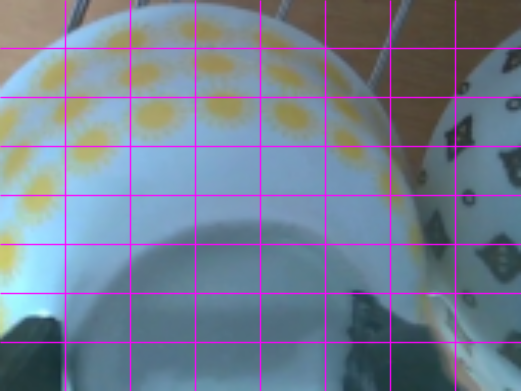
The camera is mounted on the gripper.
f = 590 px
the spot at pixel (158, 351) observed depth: 0.089 metres
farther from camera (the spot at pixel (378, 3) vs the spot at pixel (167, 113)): the spot at pixel (378, 3)
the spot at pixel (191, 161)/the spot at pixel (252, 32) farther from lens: the spot at pixel (252, 32)
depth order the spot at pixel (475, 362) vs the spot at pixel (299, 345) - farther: the spot at pixel (475, 362)
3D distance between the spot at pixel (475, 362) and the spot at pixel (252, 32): 0.086 metres
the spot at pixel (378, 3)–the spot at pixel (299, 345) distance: 0.127 metres
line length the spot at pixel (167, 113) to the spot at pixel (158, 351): 0.038 metres
